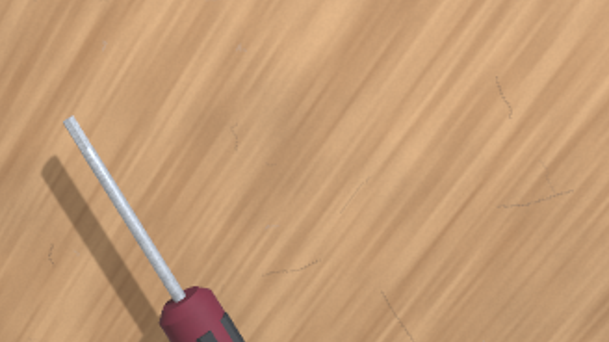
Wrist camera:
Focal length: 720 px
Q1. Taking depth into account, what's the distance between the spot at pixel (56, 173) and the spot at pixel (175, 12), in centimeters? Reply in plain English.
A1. Estimated: 6.0cm.

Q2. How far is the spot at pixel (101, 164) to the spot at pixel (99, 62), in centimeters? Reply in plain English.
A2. I'd say 3.0cm.

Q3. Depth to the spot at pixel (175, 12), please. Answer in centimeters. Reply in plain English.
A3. Roughly 19.7cm from the viewpoint.

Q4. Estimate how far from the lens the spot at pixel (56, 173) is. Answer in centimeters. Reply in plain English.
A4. It's roughly 21.0cm from the lens.

